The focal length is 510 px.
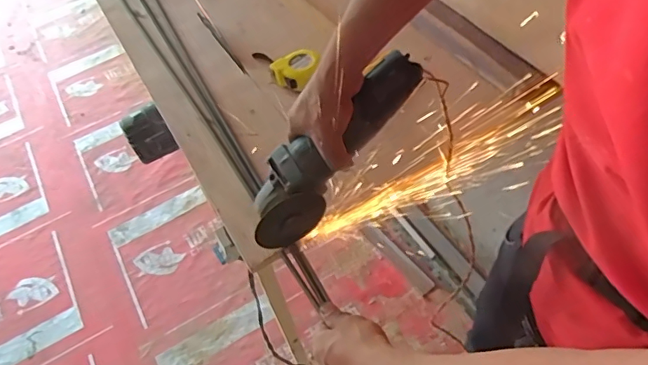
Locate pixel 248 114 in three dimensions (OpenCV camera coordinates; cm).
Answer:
(-12.0, -10.8, 80.9)

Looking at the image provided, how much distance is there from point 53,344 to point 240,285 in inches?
21.45

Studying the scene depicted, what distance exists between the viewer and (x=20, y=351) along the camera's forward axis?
56.38 inches

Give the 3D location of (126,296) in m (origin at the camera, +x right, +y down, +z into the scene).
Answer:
(-0.598, 0.344, 1.539)

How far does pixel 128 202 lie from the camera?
5.839 ft

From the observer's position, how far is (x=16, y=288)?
1.55 m

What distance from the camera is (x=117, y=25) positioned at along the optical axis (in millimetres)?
1005

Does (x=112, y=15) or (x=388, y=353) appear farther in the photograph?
(x=112, y=15)

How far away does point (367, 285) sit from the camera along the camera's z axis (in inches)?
60.47

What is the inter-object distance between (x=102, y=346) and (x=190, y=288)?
11.23 inches

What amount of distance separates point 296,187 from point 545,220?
27.5cm

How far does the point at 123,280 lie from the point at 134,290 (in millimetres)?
58

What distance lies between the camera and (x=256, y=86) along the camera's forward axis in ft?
2.78

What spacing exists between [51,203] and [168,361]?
78.3 cm

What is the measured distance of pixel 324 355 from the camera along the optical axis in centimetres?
51.9

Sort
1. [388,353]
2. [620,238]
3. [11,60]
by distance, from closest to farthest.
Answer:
[620,238] → [388,353] → [11,60]

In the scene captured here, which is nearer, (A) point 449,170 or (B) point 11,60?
(A) point 449,170

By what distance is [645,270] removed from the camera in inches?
12.33

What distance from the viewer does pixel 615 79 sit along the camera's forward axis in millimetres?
255

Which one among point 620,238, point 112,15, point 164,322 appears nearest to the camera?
point 620,238

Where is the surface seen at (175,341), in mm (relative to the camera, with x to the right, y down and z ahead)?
(-422, 451, 1443)

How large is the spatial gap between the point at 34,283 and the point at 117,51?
1274 mm

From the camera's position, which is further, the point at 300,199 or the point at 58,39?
the point at 58,39
